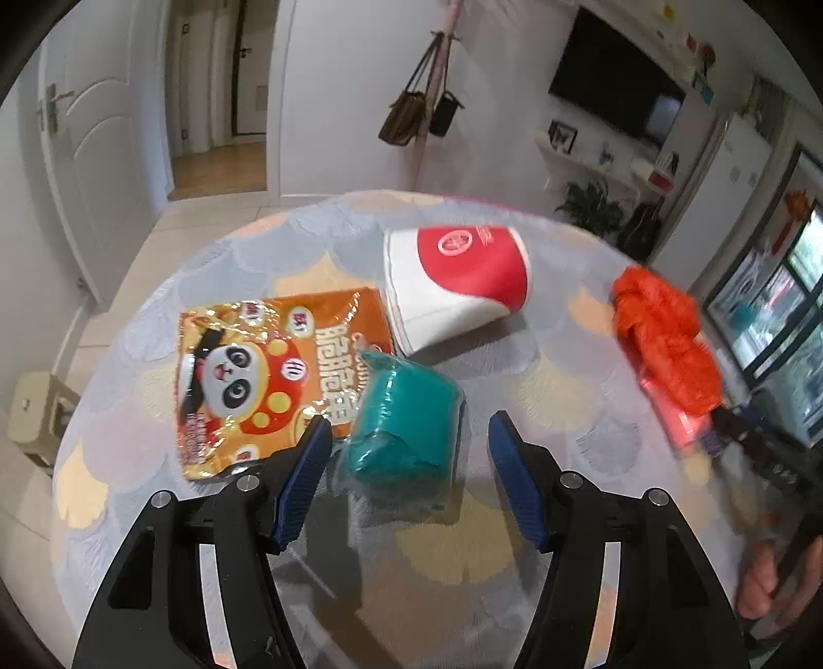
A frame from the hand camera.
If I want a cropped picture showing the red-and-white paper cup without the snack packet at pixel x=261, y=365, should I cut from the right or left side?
left
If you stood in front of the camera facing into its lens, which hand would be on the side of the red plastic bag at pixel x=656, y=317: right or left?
left
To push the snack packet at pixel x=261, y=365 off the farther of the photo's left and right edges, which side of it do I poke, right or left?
left
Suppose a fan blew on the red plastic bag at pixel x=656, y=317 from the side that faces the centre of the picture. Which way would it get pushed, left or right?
right
